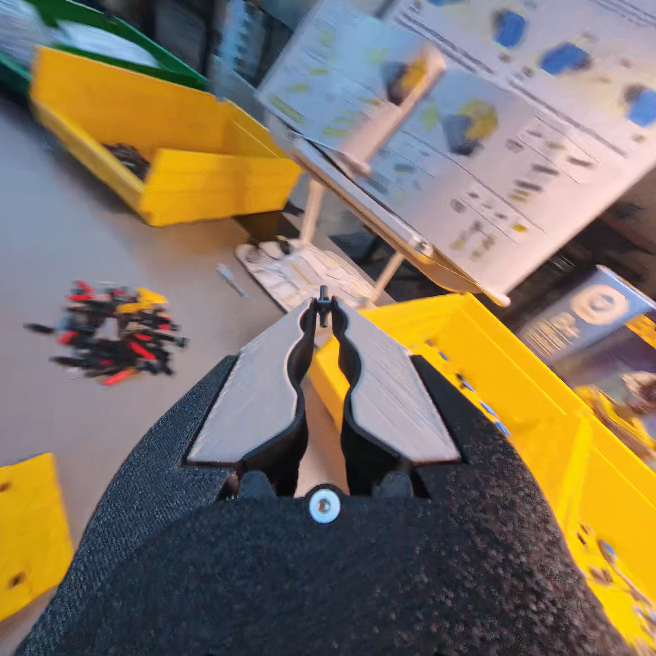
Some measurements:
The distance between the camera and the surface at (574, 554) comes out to 0.308m.
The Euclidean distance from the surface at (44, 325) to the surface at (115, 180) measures 0.196m.
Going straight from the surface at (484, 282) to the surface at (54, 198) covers 0.468m.
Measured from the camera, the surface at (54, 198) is 0.312m away.
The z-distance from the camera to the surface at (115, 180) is 0.320m.
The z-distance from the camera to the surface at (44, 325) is 0.223m.
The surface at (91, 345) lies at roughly 0.221m from the camera.
